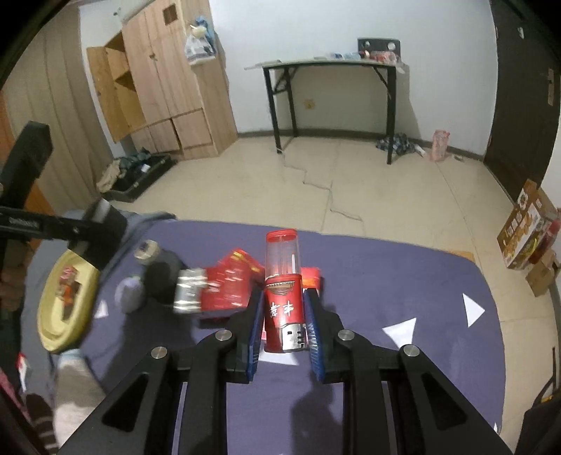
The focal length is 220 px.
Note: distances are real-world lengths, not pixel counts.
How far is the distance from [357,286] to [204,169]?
1.804 m

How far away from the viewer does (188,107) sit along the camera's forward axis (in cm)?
159.8

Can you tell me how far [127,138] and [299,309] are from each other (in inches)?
111.93

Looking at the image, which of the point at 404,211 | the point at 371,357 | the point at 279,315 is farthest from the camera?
the point at 404,211

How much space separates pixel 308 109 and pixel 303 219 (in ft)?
4.375

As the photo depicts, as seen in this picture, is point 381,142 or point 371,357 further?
point 381,142

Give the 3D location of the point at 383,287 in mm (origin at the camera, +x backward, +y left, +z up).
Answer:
(-260, -140, -72)

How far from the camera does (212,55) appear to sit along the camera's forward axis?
4.789ft

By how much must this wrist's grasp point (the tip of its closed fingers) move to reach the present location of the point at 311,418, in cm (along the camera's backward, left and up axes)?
(-4.0, -3.5, -16.2)

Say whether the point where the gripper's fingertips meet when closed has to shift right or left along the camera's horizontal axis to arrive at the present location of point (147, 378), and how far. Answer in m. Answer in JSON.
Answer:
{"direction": "left", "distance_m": 0.046}

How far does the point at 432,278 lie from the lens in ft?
0.828

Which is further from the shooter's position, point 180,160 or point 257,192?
point 180,160

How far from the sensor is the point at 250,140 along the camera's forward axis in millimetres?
2106

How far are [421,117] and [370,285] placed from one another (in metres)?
2.082

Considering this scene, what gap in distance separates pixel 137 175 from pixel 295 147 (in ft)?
4.793

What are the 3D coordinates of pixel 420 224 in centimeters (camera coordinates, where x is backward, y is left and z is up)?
(-101.5, -78.4, 5.0)

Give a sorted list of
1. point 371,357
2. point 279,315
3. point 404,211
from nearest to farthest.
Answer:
1. point 371,357
2. point 279,315
3. point 404,211

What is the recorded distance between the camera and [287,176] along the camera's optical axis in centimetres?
149.8

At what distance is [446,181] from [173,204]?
6.692ft

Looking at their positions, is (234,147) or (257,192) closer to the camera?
(257,192)

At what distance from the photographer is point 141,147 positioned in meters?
2.002

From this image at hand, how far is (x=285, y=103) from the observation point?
1867mm

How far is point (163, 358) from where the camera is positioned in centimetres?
6.1

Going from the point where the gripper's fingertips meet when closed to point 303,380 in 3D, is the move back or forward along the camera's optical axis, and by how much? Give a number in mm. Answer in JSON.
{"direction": "forward", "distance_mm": 70}

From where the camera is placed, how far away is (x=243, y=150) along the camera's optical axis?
1940 mm

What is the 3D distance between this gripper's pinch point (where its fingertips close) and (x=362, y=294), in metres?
0.175

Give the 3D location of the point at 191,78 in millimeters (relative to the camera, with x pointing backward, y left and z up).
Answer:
(-1408, 731, 1332)
